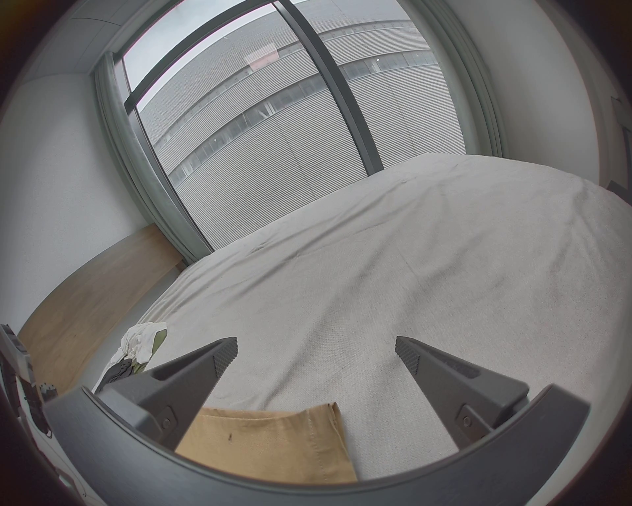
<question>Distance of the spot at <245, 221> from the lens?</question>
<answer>116.9 centimetres</answer>
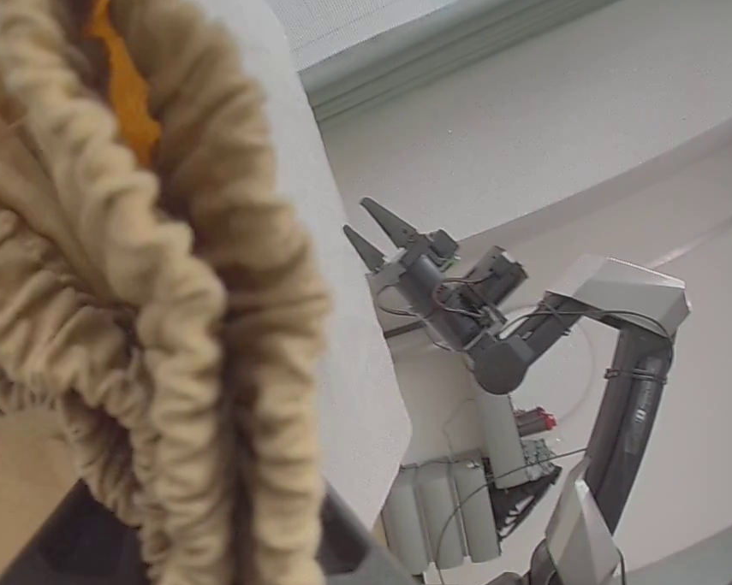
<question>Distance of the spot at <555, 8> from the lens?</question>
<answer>180.7 centimetres</answer>
